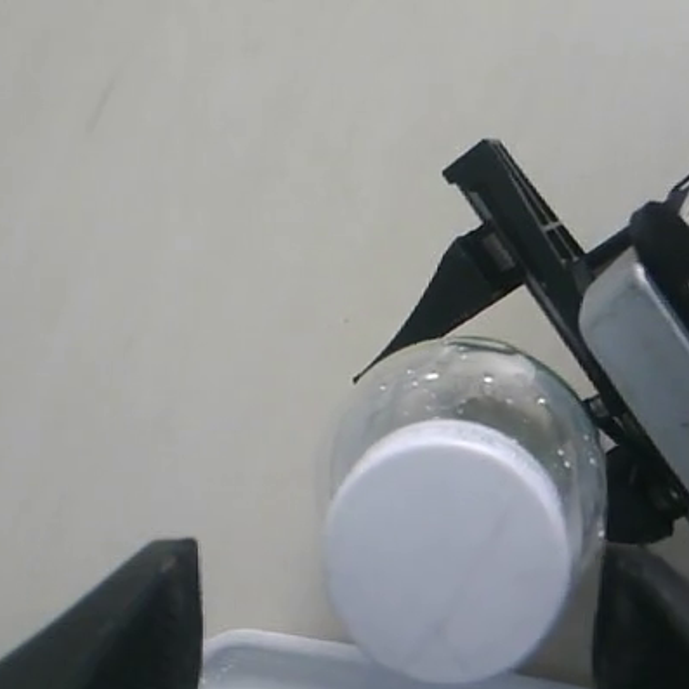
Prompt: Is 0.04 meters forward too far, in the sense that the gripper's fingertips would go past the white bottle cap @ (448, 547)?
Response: Yes

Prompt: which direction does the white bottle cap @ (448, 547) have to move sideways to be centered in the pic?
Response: left

